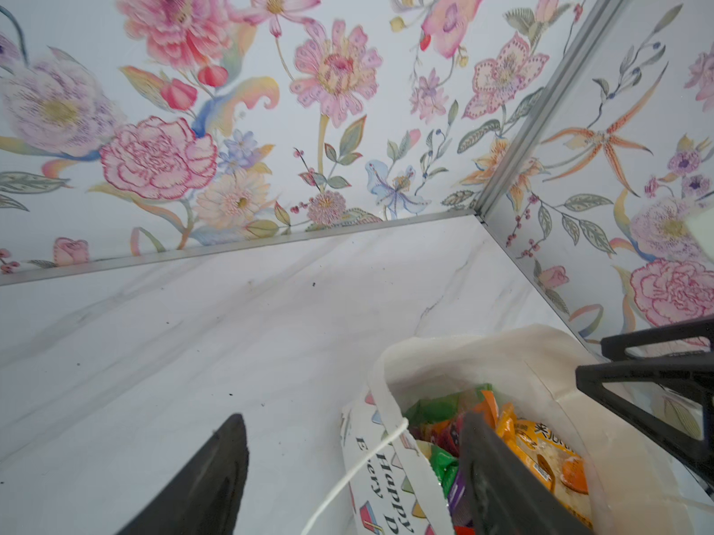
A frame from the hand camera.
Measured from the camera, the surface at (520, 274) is 27.8 inches away.
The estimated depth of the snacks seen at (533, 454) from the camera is 10.0 inches.
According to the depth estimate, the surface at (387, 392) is 8.1 inches from the camera.
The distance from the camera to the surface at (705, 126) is 18.4 inches.
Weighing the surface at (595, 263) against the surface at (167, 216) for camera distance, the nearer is the surface at (167, 216).
